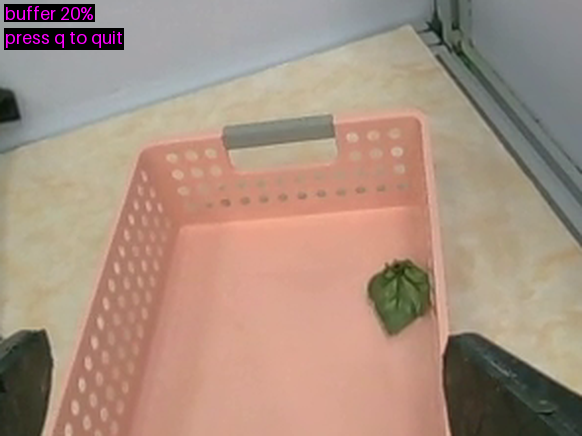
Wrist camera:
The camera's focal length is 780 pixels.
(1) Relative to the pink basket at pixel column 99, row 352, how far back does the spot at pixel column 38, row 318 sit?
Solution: 11.7 centimetres.
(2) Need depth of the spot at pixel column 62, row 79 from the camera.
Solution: 75.0 centimetres.
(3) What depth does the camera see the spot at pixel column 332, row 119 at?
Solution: 54.2 centimetres.
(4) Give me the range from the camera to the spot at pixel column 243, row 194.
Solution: 58.6 centimetres.
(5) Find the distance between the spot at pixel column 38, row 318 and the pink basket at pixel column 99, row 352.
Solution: 13.9 centimetres.
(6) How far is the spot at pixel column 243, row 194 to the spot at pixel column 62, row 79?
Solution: 27.5 centimetres.
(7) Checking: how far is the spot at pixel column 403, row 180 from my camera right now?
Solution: 56.3 centimetres.
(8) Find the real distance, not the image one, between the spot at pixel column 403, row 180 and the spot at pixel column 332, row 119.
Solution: 7.0 centimetres.
